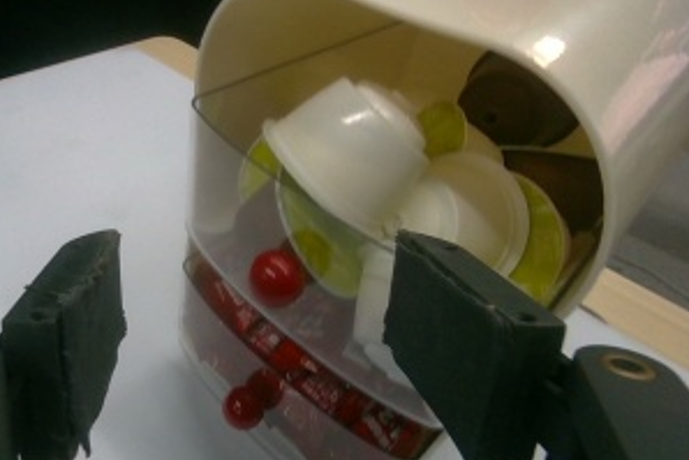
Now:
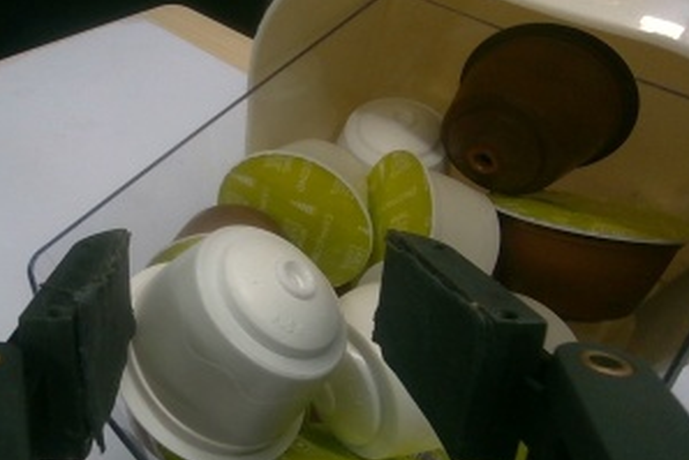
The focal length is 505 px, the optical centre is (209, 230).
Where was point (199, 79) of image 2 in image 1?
[184, 104]
